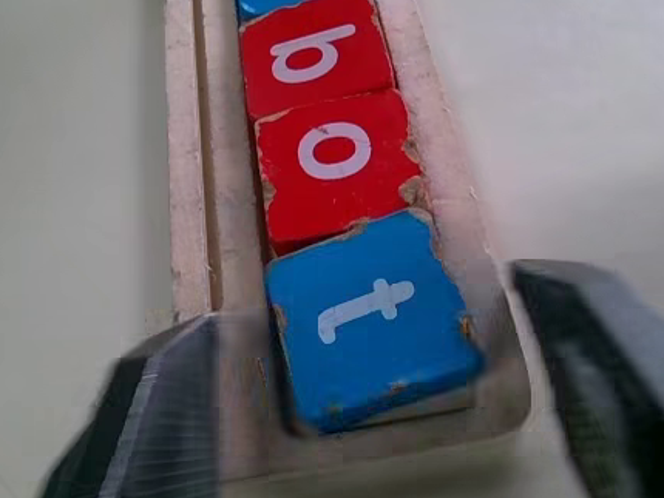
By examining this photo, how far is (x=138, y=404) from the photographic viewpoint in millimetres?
73

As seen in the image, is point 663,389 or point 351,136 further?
point 351,136

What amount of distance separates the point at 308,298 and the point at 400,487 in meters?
0.036

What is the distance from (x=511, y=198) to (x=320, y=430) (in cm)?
6.2

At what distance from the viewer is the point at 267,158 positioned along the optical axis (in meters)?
0.121

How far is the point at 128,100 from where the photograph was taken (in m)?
0.149

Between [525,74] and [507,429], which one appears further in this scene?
[525,74]

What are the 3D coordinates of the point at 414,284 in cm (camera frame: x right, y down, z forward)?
(1.4, 0.6, 10.3)

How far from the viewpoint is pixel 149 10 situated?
162 millimetres

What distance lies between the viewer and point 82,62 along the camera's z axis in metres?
0.156

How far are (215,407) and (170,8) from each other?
0.333ft

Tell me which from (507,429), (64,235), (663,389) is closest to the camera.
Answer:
(663,389)

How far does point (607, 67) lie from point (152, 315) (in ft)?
0.380

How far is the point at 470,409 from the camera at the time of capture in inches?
3.90

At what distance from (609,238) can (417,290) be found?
4.4cm

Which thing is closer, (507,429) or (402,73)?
(507,429)

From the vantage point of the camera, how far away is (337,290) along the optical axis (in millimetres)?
105

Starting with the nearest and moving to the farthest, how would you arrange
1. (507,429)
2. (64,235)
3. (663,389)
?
(663,389)
(507,429)
(64,235)

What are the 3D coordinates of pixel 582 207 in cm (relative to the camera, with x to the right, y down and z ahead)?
(5.0, -0.8, 12.4)

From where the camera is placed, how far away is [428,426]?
98mm

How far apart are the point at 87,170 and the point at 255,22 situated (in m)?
0.051

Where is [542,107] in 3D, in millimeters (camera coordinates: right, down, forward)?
(47, -31, 138)

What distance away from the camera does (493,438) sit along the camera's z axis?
97 millimetres
